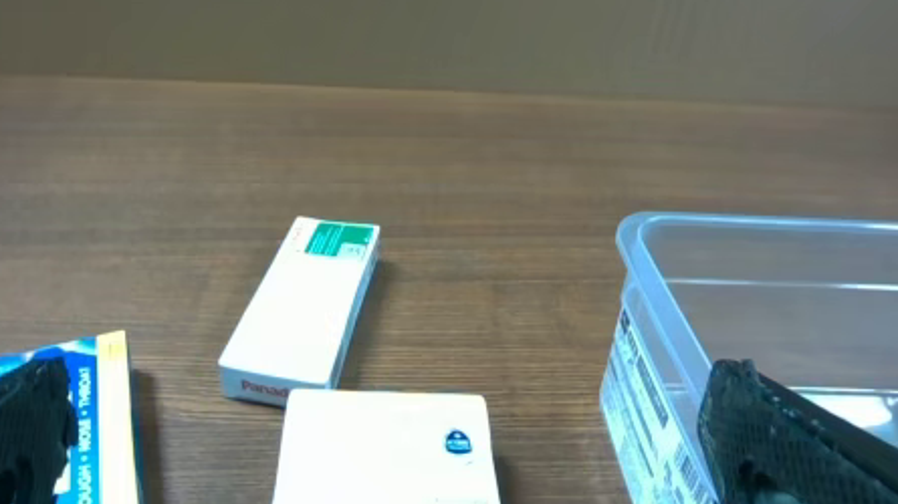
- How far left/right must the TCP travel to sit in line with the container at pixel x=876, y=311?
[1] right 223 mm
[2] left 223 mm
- [1]
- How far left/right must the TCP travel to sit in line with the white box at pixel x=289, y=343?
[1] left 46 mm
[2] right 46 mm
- [1]
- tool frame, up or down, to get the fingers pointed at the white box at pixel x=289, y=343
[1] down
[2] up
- [1]
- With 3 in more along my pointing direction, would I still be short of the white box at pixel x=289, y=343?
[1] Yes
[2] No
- [1]
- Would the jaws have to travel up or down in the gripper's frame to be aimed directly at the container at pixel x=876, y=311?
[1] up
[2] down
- [2]
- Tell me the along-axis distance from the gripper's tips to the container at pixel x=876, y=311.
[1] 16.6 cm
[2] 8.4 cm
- [1]
